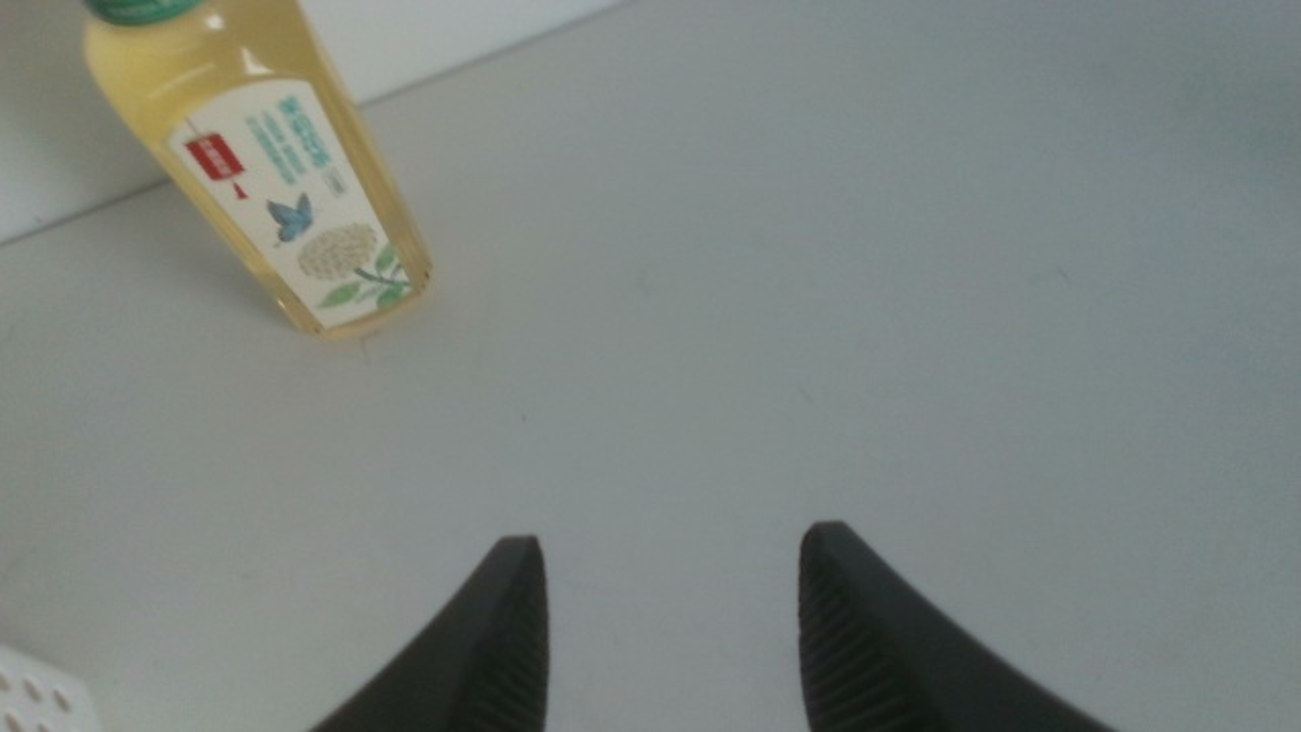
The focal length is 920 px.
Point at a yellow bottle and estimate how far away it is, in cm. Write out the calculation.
Pixel: (261, 167)
Edges: (185, 194), (341, 90)
Apparent span = sqrt((341 - 185)^2 + (194 - 90)^2) = 187 px
Real span: about 6.2 cm
Distance = focal length * real span / apparent span = 920 * 6.2 / 187 = 30.5 cm
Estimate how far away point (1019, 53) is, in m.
0.436
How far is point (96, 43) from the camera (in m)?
0.270
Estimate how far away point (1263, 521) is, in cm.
31.8
